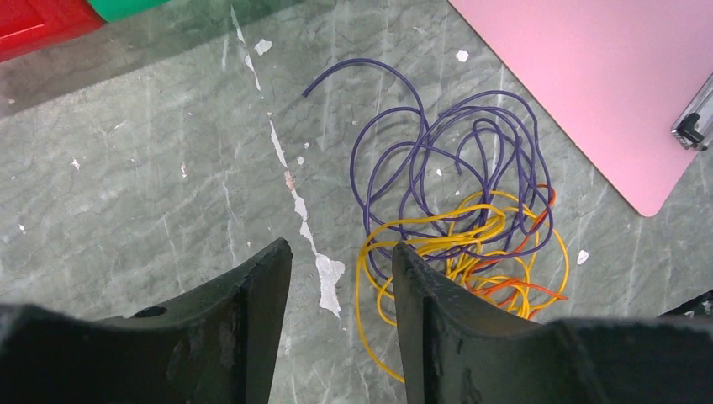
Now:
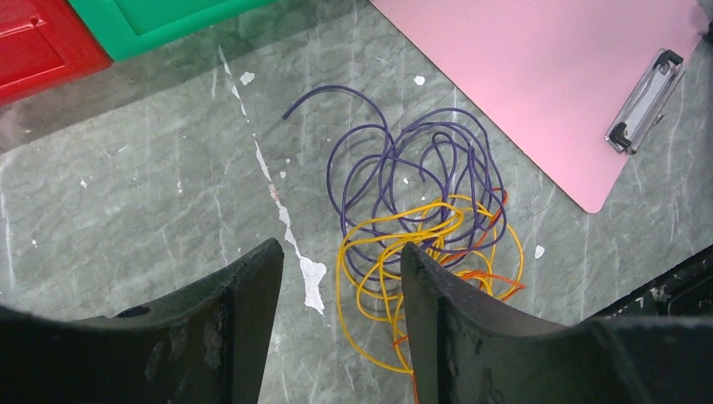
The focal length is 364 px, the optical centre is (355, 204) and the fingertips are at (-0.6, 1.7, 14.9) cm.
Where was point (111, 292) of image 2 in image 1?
[107, 285]
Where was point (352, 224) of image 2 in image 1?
[376, 220]
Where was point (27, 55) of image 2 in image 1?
out of view
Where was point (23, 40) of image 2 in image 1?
out of view
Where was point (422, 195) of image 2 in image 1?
[456, 189]
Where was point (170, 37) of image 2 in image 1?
out of view
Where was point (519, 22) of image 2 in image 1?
out of view
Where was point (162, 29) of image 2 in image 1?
out of view
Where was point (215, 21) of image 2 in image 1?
out of view
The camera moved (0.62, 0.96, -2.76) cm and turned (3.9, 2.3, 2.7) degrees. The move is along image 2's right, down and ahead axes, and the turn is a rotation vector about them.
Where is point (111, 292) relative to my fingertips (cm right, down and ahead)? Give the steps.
Match in image 1: (107, 285)
Lens distortion: small
Corrected for the turn = (107, 285) rotated by (-3.9, -2.3, -2.7) degrees = (85, 327)
Shift in y = 327 - 292 = 35 px
Pixels from centre = 327 - 204 = 123 px
Depth = (focal length × move down - pixels from centre × move ahead) / shift = (364 × 0.96 - 123 × (-2.76)) / 35 = (349.44 - (-339.48)) / 35 = 688.92 / 35 = 19.7 cm
Right of the camera ≈ -13.4 cm
Down from the camera ≈ 4.8 cm
From the fingertips = (right, down, depth) - fingertips = (-13.4, 4.8, 19.7) - (-0.6, 1.7, 14.9) = (-12.8, 3.1, 4.8) cm
Between the fingers? no
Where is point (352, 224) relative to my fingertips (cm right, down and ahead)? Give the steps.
Match in image 1: (376, 220)
Lens distortion: small
Corrected for the turn = (376, 220) rotated by (-3.9, -2.3, -2.7) degrees = (363, 244)
Shift in y = 244 - 224 = 20 px
Pixels from centre = 244 - 204 = 40 px
Depth = (focal length × move down - pixels from centre × move ahead) / shift = (364 × 0.96 - 40 × (-2.76)) / 20 = (349.44 - (-110.4)) / 20 = 459.84 / 20 = 23.0 cm
Right of the camera = (x - centre x) × depth / focal length = (352 - 355) × 23.0 / 364 = -0.2 cm
Down from the camera = (y - centre y) × depth / focal length = (224 - 204) × 23.0 / 364 = 1.3 cm
From the fingertips = (right, down, depth) - fingertips = (-0.2, 1.3, 23.0) - (-0.6, 1.7, 14.9) = (0.4, -0.4, 8.1) cm
Between the fingers? no
